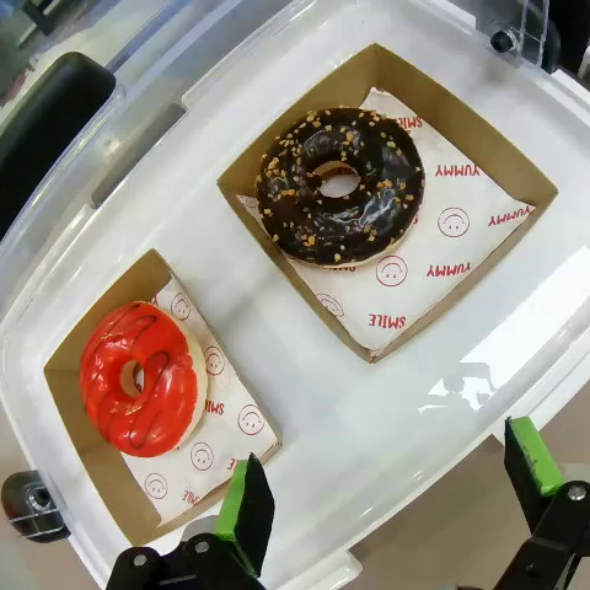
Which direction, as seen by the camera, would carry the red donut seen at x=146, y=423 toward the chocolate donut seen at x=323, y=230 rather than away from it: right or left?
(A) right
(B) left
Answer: (A) right
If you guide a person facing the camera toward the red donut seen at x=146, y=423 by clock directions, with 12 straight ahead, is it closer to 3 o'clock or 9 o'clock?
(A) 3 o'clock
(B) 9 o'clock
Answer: (A) 3 o'clock
